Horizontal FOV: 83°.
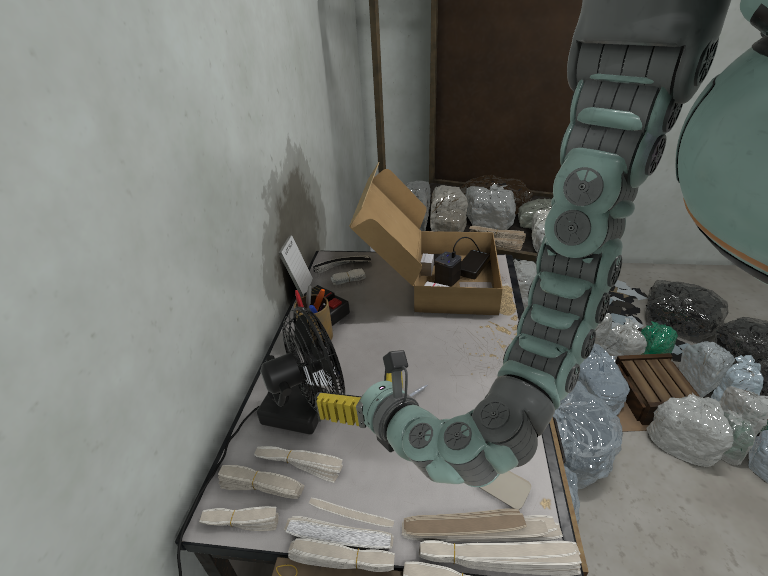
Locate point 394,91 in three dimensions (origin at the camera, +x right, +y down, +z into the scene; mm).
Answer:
(56, -1041, 2313)

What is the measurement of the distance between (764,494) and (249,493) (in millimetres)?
1745

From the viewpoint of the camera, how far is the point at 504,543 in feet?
2.267

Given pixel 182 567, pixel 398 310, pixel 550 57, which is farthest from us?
pixel 550 57

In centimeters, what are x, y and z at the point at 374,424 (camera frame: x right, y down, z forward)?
(-1.3, 18.0, 57.5)

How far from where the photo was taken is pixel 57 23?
508 millimetres

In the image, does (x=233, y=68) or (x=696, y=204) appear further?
(x=233, y=68)

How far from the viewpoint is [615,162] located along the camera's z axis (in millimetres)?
469

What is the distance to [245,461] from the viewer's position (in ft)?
2.827

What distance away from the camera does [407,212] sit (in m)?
1.397

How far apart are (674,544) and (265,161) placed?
66.90 inches

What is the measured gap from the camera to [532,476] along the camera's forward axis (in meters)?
0.808

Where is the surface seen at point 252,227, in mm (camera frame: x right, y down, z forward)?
(-316, -145, 1048)

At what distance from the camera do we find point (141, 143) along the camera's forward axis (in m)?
0.655

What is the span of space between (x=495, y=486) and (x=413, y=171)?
204.7 centimetres

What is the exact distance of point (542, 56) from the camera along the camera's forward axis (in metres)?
1.828

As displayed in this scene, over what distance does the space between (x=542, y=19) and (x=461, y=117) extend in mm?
506

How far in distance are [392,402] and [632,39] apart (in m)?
0.472

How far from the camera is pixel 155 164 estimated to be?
688 millimetres

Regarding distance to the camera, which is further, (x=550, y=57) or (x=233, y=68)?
(x=550, y=57)

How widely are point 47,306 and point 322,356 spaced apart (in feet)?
1.303

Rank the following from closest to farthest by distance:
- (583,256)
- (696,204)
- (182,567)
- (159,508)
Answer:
(696,204) → (583,256) → (159,508) → (182,567)

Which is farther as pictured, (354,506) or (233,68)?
(233,68)
